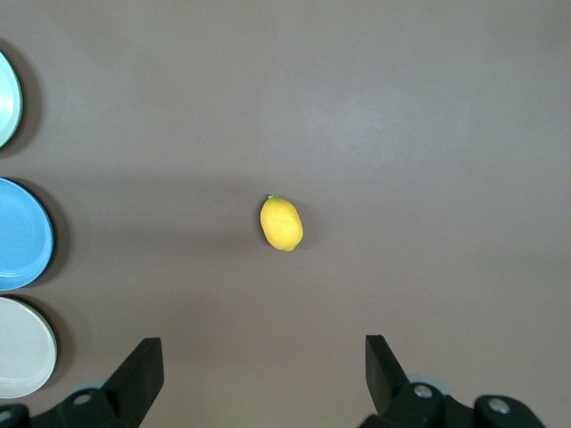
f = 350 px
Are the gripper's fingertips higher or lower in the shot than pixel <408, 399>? higher
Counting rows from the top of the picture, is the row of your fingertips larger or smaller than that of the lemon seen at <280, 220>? larger
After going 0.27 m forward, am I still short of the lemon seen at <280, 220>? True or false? true
